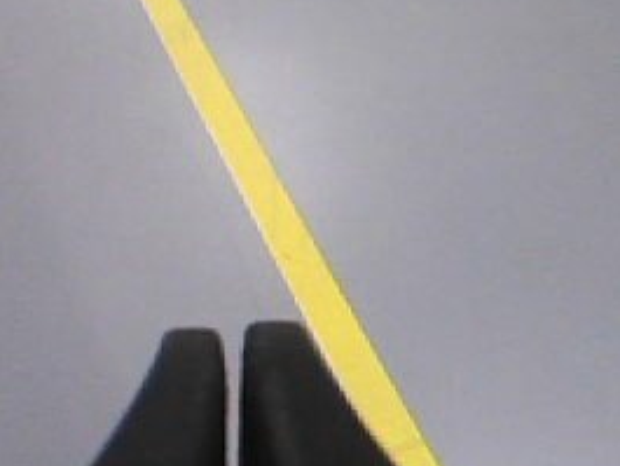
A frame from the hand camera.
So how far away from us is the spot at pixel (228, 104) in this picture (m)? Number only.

1.524

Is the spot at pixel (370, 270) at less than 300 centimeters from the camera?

yes

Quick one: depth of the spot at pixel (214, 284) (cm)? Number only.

134.6

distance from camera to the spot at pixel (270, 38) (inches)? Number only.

63.3

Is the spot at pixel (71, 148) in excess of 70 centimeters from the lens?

yes

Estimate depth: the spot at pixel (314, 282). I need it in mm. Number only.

1358

